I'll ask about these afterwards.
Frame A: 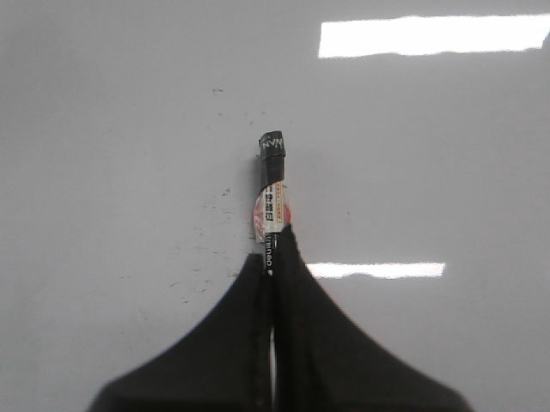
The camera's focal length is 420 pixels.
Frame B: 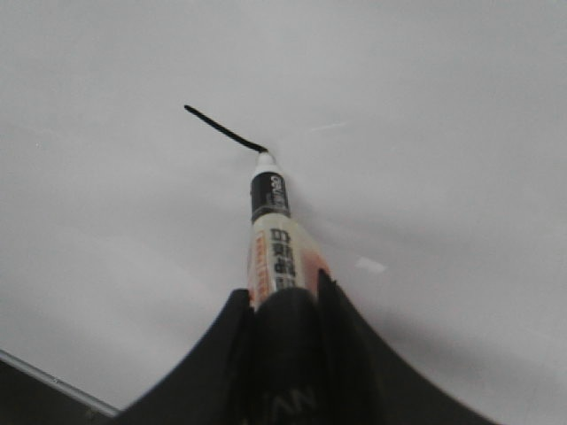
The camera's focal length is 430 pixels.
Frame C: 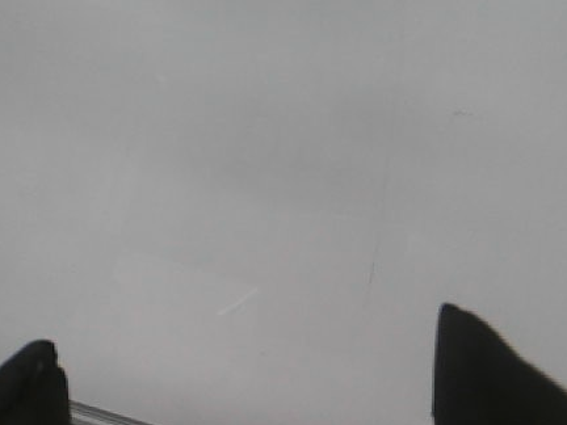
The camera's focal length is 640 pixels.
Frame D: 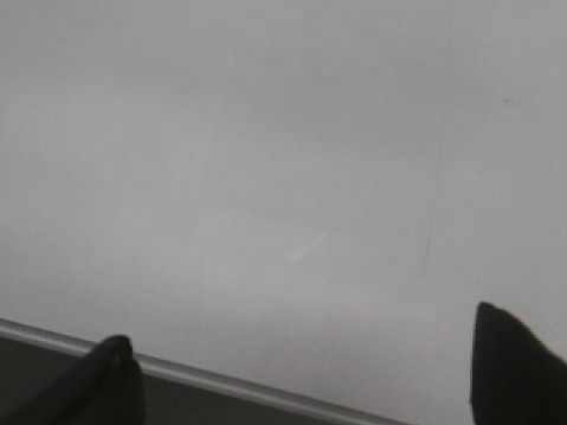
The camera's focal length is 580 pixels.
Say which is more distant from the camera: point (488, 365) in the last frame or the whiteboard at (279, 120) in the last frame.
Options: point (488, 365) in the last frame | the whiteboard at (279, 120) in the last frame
the whiteboard at (279, 120) in the last frame
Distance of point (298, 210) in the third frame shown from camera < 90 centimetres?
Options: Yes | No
Yes
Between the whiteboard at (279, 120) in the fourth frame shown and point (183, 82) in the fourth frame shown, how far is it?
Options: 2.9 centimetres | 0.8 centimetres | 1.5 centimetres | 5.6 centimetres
5.6 centimetres
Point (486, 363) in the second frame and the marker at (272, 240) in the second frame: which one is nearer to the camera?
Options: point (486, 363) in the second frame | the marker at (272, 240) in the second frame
the marker at (272, 240) in the second frame
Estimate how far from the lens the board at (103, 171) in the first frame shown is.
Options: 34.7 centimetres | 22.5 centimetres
34.7 centimetres
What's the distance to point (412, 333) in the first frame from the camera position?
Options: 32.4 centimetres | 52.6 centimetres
32.4 centimetres
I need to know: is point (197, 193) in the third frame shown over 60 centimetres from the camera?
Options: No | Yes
No
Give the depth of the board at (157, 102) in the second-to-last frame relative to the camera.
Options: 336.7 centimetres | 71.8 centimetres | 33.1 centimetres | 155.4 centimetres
33.1 centimetres
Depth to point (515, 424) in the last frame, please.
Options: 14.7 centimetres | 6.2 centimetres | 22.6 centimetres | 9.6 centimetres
9.6 centimetres
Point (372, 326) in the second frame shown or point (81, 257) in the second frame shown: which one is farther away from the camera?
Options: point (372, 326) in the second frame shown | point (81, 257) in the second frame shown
point (81, 257) in the second frame shown
